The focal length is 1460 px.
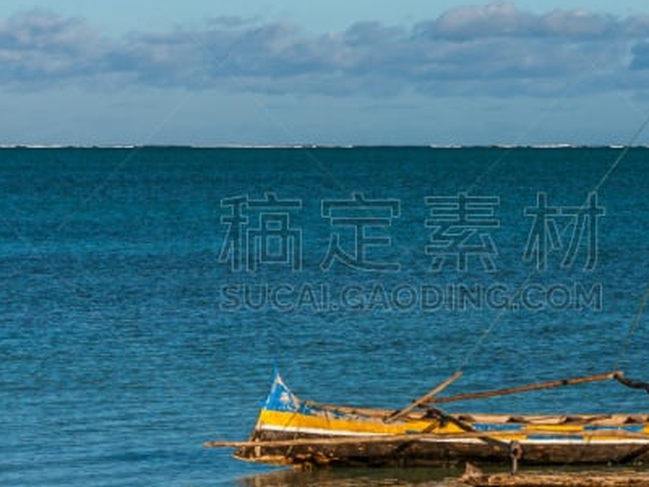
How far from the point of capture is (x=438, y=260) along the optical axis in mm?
62004

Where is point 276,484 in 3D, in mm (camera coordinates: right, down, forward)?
(-770, 3890, 23586)

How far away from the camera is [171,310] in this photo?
147 ft

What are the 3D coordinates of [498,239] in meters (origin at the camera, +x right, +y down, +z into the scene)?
(8.93, -0.21, 74.29)

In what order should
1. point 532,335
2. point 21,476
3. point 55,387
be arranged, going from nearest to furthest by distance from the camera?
point 21,476 < point 55,387 < point 532,335

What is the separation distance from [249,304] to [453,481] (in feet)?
75.3

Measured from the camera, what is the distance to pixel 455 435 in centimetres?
2408

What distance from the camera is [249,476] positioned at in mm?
24146

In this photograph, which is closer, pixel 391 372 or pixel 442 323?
pixel 391 372

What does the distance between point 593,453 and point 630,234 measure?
52344 millimetres

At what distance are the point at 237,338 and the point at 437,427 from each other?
14.6 m

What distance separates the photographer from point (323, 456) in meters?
24.2

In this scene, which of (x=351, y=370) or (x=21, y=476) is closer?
(x=21, y=476)

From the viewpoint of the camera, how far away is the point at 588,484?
74.2ft

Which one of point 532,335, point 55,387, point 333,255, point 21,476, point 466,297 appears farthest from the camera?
point 333,255

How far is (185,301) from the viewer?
47.3m

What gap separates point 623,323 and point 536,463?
17.4 metres

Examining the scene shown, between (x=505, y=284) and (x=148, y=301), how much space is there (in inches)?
513

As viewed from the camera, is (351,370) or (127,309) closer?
(351,370)

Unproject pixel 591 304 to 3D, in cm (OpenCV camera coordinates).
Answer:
(842, 192, 4560)

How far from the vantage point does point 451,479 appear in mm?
23560

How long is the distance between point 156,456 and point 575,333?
1705 cm

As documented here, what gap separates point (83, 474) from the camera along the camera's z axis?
78.1 feet
